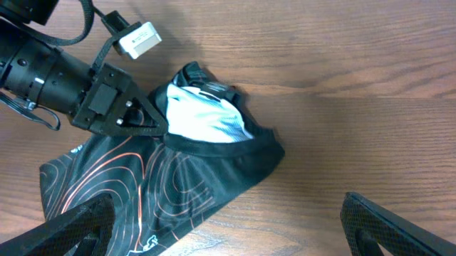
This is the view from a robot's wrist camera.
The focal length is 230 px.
How far in front of the end effector tip, along its axis, is the jersey seen at x=172, y=176?
[A] 9.6 cm
[B] 15.0 cm
Answer: B
Left/right offset of the jersey seen at x=172, y=176 with respect to the end effector?
[A] left by 6.4 cm
[B] right by 6.4 cm
Answer: A
